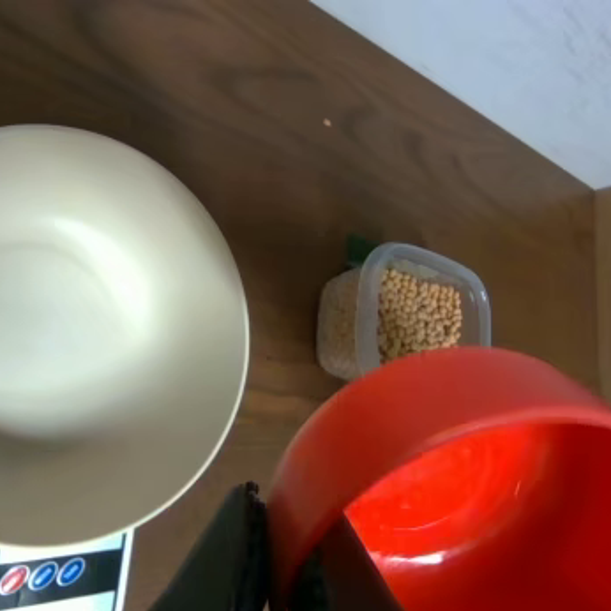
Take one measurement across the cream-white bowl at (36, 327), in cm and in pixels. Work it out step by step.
Actual span: about 16.0 cm
Edge pixels: (34, 126), (34, 544)
Span in the image = 544 - 126 = 418 px
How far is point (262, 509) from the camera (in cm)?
8.8
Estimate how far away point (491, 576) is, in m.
0.13
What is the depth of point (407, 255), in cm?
43.4
